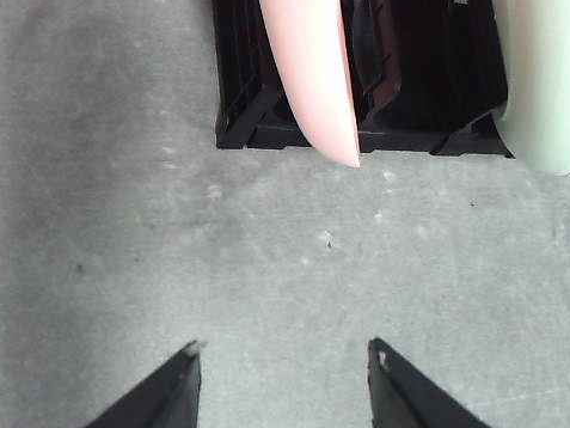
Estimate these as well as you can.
Estimate how far from the lens the pink plate near (307, 48) is. In metres, please. Format: JSON -> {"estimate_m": 0.220}
depth from camera for the rack near (421, 73)
In metres, please. Format: JSON -> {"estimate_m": 0.384}
Please tell me the depth of the spot at pixel (559, 115) as seen from the camera. In metres, please. Format: JSON -> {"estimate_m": 0.270}
What's the distance from my viewpoint to the spot at pixel (545, 421)? In metres, please. Format: JSON -> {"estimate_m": 0.369}
From where this photo was taken, how far away is the spot at pixel (138, 29)? In metres, please. Format: JSON -> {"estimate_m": 0.328}
How far off is the spot at pixel (138, 29) from the rack near (421, 73)? In metres, please. Format: JSON -> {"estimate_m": 0.192}
